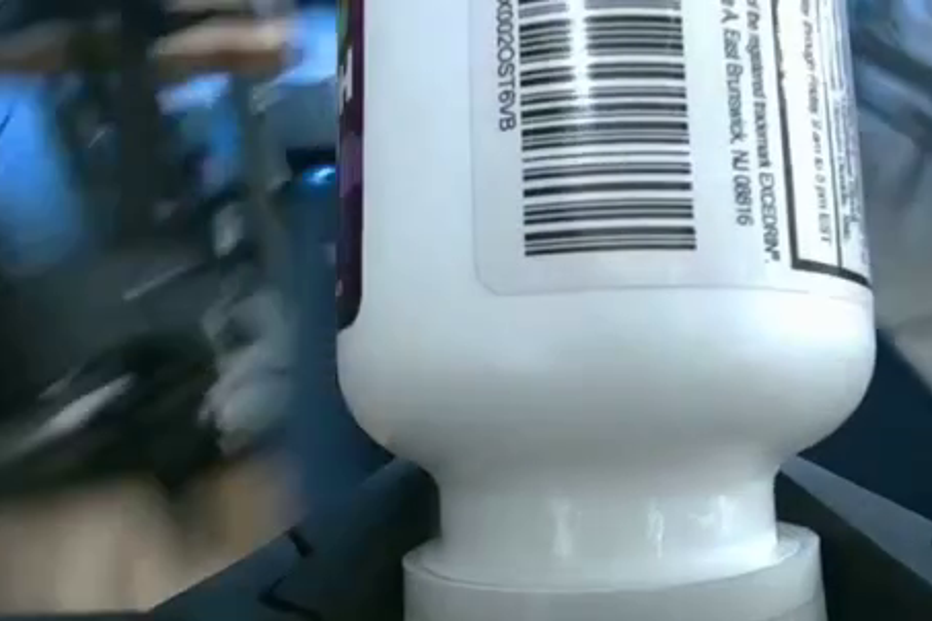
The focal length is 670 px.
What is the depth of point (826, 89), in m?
0.074
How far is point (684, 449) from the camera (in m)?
0.066
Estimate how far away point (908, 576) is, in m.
0.067
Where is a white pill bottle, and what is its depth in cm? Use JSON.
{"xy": [601, 270], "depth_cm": 6.4}
